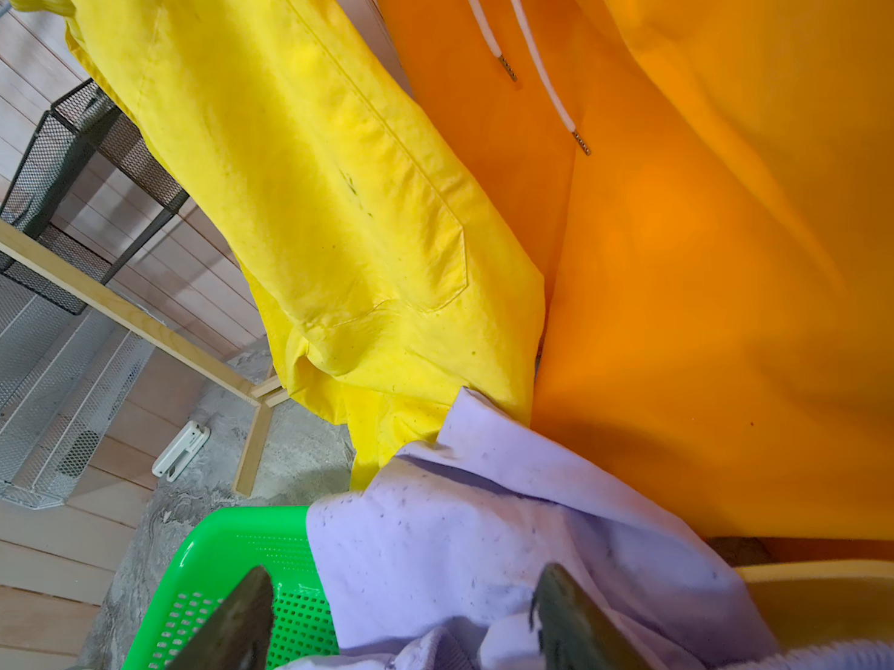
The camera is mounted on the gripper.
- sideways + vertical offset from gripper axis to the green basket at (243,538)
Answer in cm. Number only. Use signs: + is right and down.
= [-15.6, 22.3]
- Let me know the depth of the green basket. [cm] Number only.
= 38.0
